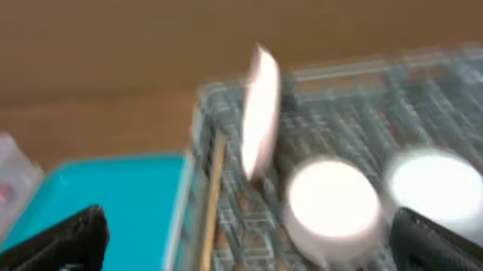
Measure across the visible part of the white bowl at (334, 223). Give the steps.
Physical span ~ 11.3 cm
Opposite edges: (285, 224), (380, 202)
Apparent span = sqrt((380 - 285)**2 + (224 - 202)**2) = 98 px
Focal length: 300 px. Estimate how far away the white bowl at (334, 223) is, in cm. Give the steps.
Distance from the camera = focal length * physical span / apparent span = 300 * 11.3 / 98 = 34.6 cm
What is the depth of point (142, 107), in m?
0.706
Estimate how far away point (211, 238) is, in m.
0.410
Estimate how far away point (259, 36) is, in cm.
63.1
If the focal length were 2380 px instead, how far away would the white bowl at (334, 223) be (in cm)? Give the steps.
Distance from the camera = focal length * physical span / apparent span = 2380 * 11.3 / 98 = 274.4 cm
